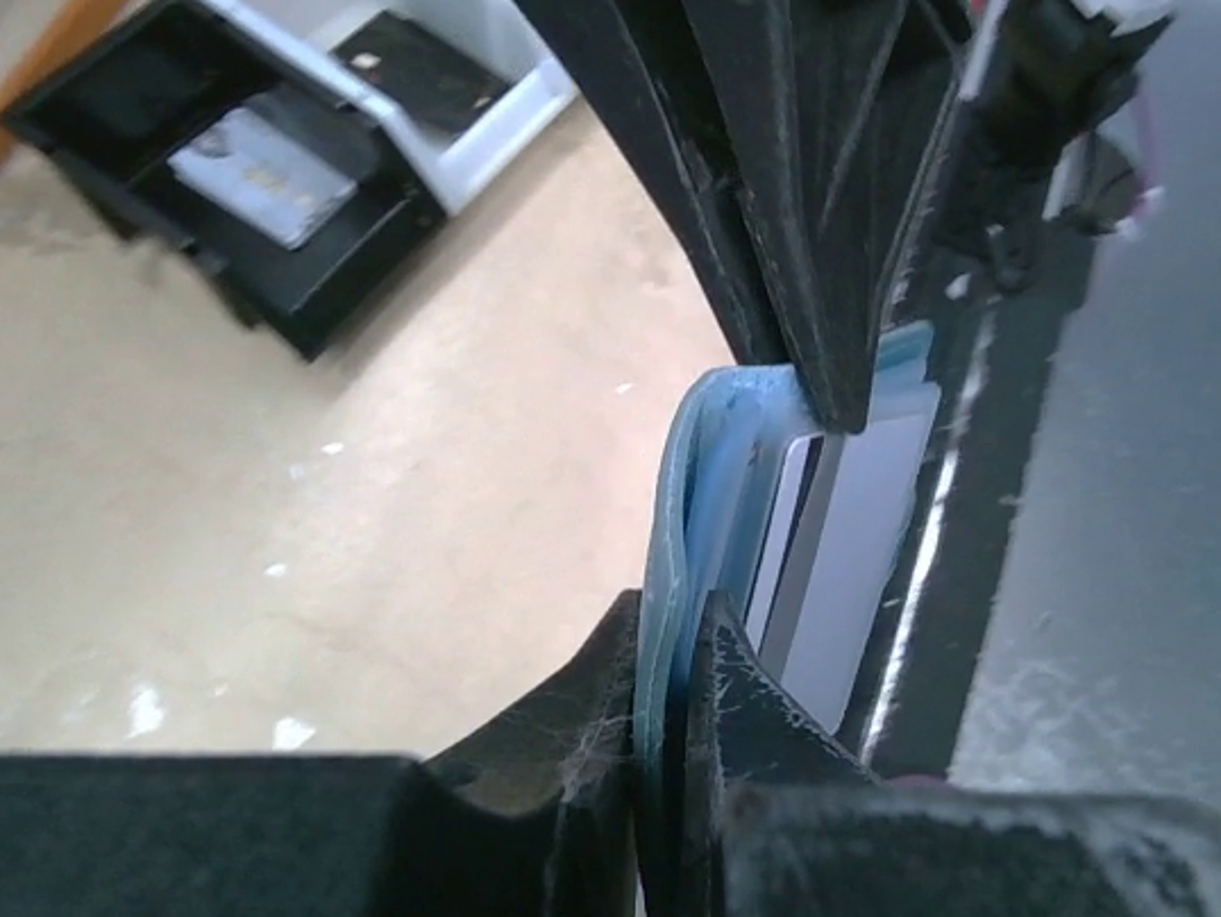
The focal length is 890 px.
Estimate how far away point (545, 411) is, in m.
0.51
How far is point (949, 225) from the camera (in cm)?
58.7
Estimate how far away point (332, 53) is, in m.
0.55
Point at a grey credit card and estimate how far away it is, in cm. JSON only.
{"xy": [246, 166], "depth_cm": 51.9}
